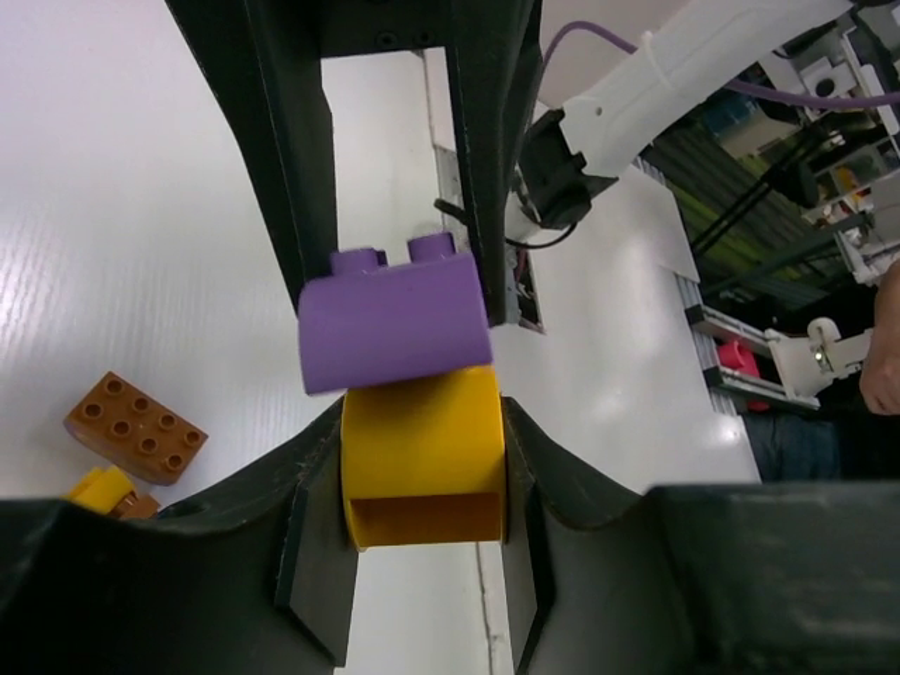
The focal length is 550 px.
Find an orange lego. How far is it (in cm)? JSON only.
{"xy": [117, 421], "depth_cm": 28.1}
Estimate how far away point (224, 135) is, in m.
0.428
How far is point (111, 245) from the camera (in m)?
0.341
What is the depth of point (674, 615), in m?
0.039
